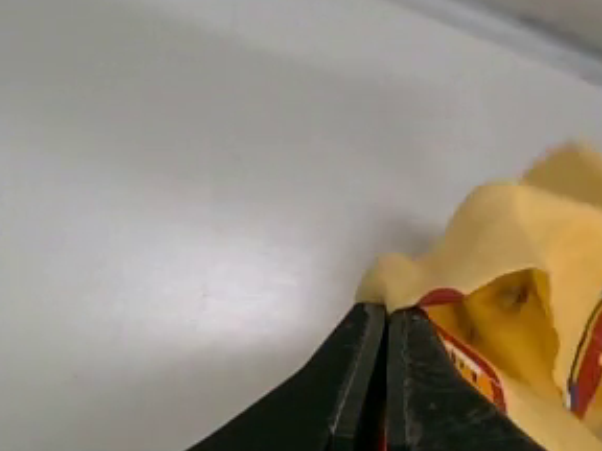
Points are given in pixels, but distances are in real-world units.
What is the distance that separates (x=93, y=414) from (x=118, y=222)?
10.3 centimetres

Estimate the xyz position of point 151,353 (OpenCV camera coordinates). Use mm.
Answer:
(-79, 69, 455)

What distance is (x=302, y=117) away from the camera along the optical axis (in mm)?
521

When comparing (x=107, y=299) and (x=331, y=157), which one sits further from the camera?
(x=331, y=157)

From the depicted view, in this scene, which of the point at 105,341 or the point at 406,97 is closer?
the point at 105,341

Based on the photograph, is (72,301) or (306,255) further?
(306,255)

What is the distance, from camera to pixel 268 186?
1.646ft

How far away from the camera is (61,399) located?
43.5 centimetres

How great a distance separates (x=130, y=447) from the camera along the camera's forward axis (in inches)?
17.35

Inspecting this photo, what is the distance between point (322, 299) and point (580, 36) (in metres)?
0.33

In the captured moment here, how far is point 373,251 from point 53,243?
0.612 feet

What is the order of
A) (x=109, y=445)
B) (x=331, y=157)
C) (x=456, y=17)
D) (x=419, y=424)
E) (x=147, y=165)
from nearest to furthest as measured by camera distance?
(x=419, y=424) → (x=109, y=445) → (x=147, y=165) → (x=331, y=157) → (x=456, y=17)

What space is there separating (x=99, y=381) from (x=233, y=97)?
18.3 centimetres

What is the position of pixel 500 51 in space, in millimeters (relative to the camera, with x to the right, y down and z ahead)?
(148, -130, 595)

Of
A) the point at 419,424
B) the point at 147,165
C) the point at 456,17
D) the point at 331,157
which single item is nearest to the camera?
the point at 419,424

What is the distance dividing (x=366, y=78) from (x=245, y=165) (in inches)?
4.29

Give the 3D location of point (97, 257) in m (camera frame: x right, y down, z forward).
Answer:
(-0.108, 0.017, 0.457)

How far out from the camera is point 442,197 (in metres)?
0.55

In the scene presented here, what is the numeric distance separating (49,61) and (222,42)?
3.98 inches

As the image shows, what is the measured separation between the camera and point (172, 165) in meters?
0.48

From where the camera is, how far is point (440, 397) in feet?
0.31

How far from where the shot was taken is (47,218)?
454 millimetres

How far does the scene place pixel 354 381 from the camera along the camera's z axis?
0.10m
